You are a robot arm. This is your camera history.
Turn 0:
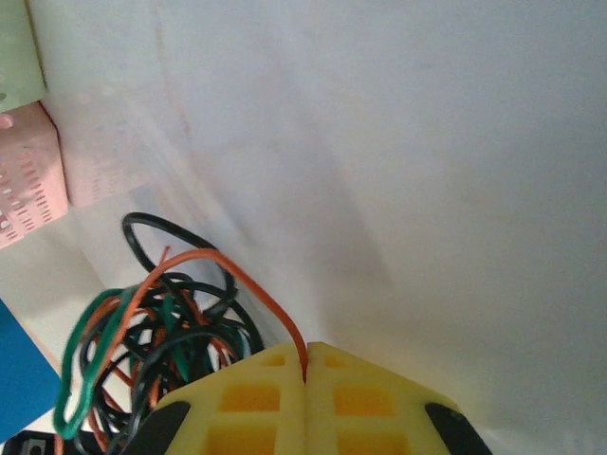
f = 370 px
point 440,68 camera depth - 1.6 in
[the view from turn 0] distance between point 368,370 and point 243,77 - 2.4 in
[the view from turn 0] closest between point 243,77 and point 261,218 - point 243,77
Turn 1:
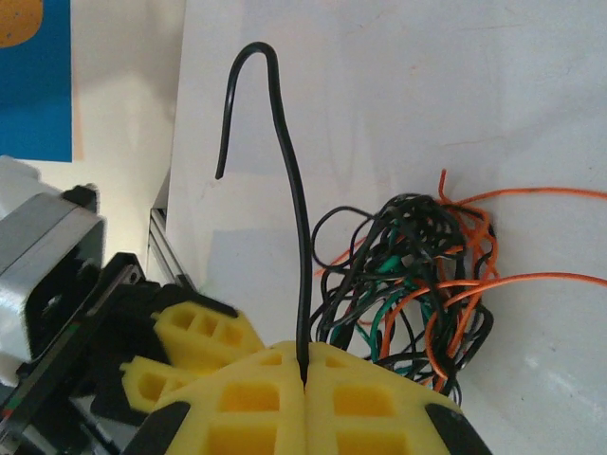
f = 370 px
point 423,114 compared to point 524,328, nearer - point 524,328
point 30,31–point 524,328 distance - 25.5 in
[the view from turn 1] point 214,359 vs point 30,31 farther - point 30,31
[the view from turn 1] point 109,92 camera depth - 22.5 in
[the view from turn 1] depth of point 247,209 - 13.5 in
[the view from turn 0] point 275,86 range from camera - 2.5 in
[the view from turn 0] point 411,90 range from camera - 1.8 in
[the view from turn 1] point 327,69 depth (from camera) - 9.4 in
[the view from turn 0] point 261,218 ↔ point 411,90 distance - 2.1 in
